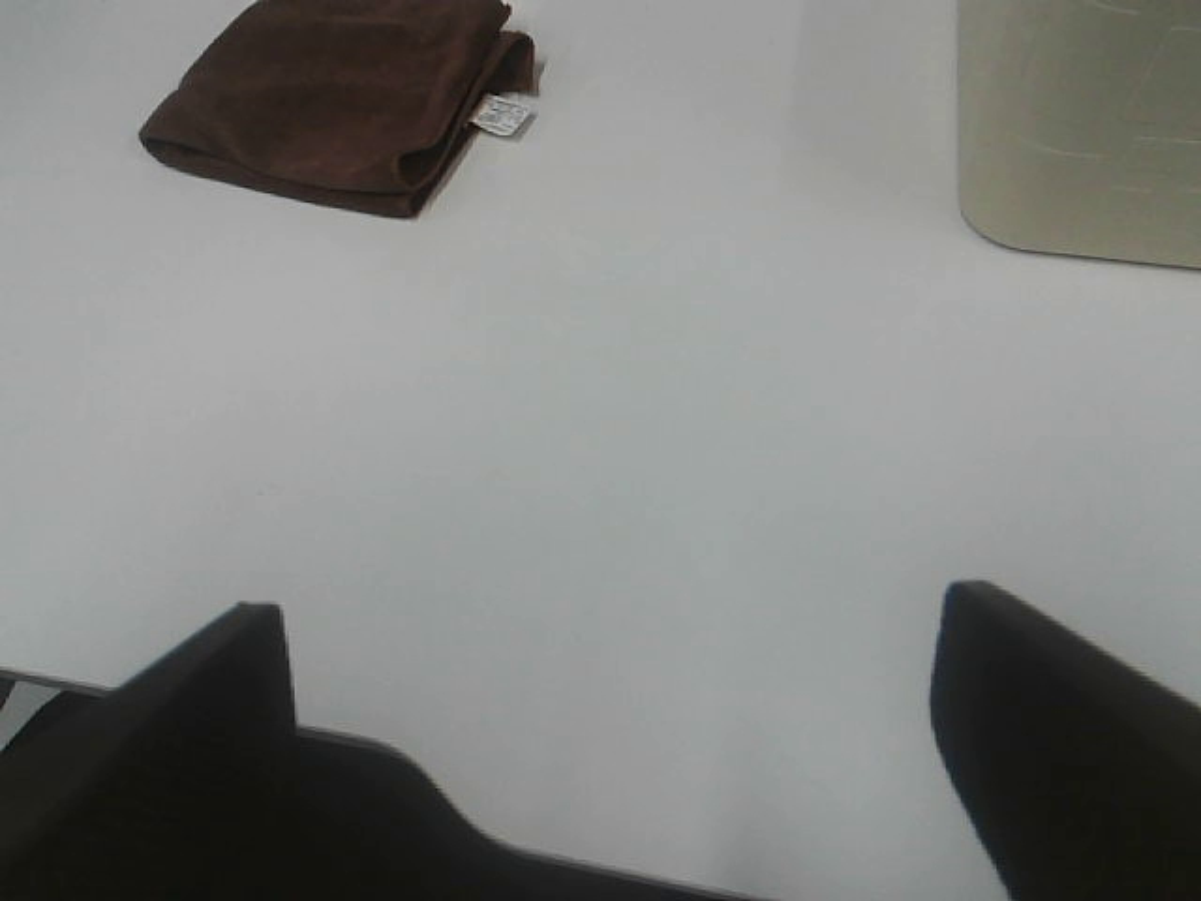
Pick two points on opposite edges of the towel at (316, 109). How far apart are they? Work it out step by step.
Real size ≈ 19.7 cm
Edges: (154, 109), (533, 109)
Size in pixels = 533 - 154 = 379 px
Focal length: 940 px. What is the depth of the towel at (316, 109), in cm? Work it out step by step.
Depth = focal length × real size / size in pixels = 940 × 19.7 / 379 = 48.9 cm
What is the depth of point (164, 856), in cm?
8.9
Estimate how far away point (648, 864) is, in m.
0.305
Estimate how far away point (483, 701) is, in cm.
33.6
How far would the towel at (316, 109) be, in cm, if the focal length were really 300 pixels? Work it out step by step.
Depth = focal length × real size / size in pixels = 300 × 19.7 / 379 = 15.6 cm
